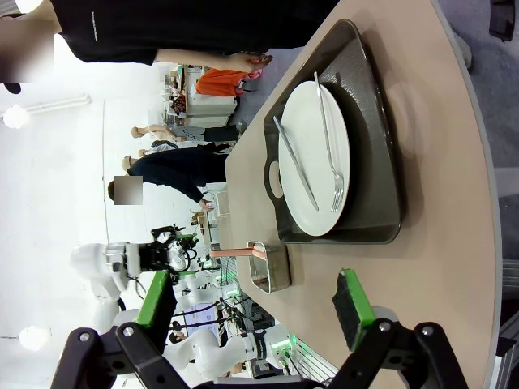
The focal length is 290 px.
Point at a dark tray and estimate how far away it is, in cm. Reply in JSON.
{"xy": [370, 220], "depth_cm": 37.6}
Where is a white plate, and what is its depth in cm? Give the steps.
Position in the image: (302, 121)
Endpoints: (314, 83), (314, 235)
Span in the image = 235 − 83 = 152 px
Real span ≈ 25.2 cm
Distance from the camera = focal length × real span ÷ span in the image = 290 × 25.2 ÷ 152 = 48.1 cm
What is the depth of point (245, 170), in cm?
100.4
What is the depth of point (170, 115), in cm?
423.4
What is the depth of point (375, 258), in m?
0.37
